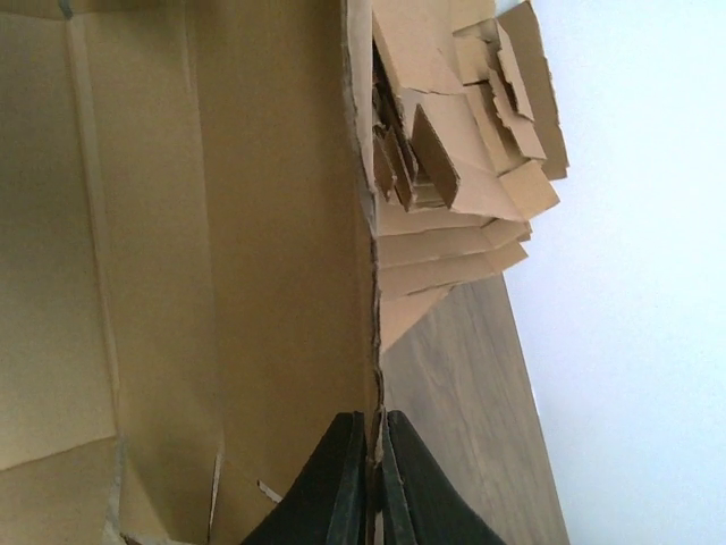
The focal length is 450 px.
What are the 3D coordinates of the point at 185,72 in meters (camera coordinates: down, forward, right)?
(-0.072, 0.154, -0.064)

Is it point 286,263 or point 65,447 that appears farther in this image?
point 65,447

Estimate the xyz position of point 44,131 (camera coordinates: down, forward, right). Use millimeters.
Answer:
(-55, 168, -123)

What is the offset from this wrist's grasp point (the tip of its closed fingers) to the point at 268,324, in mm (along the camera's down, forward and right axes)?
(-20, 46, -32)

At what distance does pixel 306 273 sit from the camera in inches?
4.87

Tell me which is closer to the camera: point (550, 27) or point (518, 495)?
point (550, 27)

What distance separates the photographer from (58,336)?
6.90 inches

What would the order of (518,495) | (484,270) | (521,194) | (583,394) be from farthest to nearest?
(583,394) → (518,495) → (484,270) → (521,194)

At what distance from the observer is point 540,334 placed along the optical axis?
59.9 centimetres

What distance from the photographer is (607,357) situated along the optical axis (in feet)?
1.824

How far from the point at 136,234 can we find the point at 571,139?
456 mm

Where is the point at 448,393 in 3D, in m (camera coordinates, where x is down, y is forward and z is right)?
(0.116, 0.439, 0.080)

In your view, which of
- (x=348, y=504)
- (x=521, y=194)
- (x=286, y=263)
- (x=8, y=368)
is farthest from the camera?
(x=521, y=194)

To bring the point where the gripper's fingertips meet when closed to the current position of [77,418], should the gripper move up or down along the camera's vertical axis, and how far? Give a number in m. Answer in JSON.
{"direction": "down", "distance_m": 0.024}

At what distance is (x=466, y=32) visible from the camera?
1.358ft

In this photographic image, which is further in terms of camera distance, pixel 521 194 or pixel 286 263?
pixel 521 194

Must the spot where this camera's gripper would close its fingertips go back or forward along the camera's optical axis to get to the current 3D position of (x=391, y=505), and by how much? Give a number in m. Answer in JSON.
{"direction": "back", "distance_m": 0.035}

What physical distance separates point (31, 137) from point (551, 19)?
47.2 centimetres

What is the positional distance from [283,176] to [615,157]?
0.451 meters

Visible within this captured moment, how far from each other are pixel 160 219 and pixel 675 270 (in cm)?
50.9

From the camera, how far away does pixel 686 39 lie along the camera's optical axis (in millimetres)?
393

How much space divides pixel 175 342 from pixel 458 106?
290 mm

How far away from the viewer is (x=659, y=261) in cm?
47.7

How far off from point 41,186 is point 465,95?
1.131ft

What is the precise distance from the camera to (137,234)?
0.181 m

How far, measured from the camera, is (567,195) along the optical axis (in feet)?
1.666

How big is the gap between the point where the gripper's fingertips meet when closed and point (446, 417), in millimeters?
360
